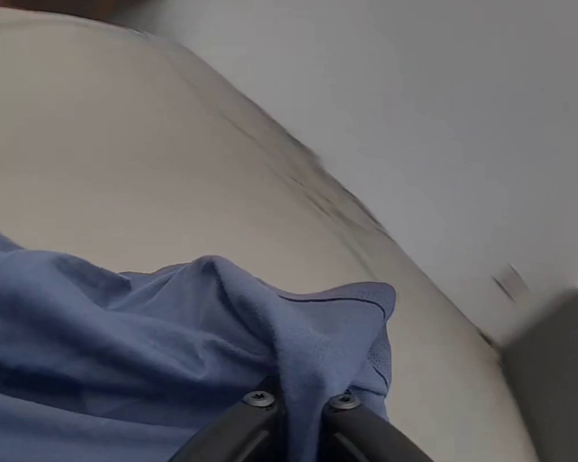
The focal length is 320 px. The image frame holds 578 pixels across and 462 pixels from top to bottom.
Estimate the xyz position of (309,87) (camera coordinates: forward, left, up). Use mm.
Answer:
(1114, -71, 529)

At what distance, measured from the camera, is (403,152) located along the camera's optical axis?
111.0 cm

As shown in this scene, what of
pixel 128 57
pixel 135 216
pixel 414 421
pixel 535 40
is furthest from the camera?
pixel 535 40

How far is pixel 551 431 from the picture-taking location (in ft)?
2.29

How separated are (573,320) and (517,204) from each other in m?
0.55

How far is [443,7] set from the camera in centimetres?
89.3

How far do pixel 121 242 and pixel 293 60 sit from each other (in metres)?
1.03

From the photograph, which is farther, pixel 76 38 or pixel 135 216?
pixel 76 38

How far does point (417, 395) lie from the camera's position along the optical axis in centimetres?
49.4

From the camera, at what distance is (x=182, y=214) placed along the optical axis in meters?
0.42

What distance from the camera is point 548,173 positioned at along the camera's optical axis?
0.98m

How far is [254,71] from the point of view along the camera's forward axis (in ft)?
3.73

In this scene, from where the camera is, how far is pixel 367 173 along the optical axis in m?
1.17

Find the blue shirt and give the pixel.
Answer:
(30, 359)

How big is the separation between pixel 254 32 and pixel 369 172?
2.302ft

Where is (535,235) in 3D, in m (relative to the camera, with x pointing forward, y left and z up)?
(1.067, -1.008, -0.014)

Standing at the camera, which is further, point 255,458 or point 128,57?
point 128,57

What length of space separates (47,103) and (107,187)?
0.18m
